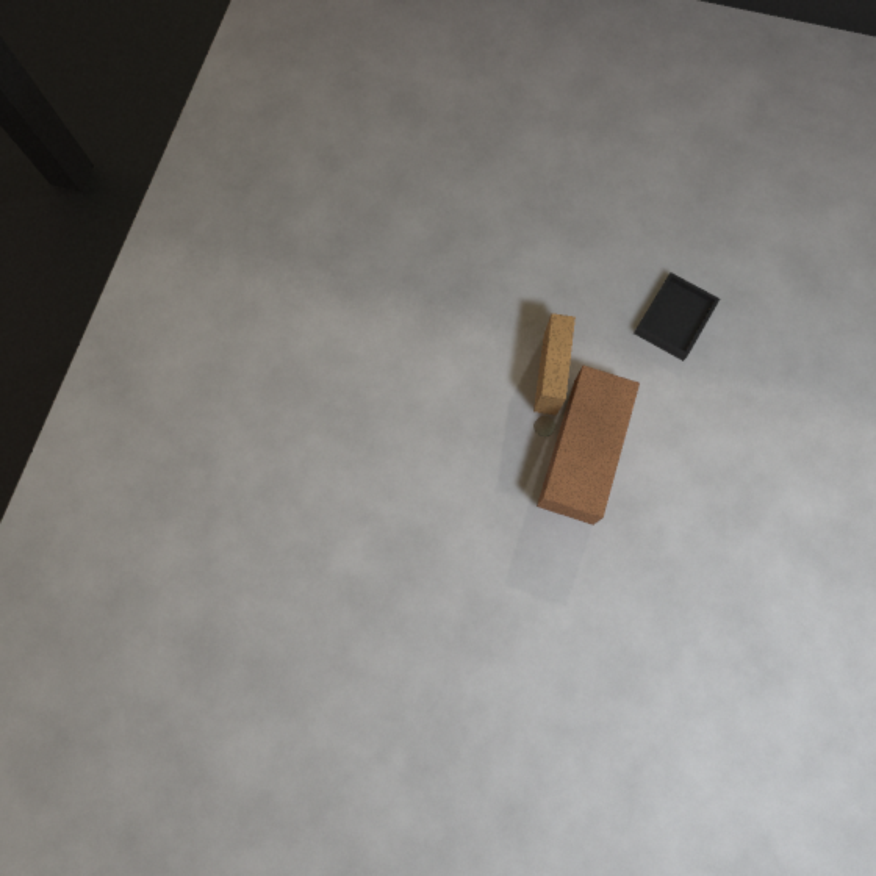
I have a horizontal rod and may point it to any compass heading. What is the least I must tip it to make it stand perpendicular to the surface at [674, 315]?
90°
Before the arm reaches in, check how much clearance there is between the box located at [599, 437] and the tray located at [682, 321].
6.7 cm
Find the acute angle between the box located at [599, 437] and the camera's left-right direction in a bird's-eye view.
71°
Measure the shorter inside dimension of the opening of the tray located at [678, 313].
5.1 cm
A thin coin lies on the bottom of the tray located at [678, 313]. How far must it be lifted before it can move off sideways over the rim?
0.8 cm
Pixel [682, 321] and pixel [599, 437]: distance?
18.0 cm
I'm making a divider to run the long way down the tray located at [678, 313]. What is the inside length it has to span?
7.1 cm
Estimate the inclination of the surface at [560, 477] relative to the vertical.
89°
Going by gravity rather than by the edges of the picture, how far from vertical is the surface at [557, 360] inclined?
90°
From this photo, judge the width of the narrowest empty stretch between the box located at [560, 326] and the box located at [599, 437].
0.7 cm
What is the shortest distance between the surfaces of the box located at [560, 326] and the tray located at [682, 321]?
7.2 cm
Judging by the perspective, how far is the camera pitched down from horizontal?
74°
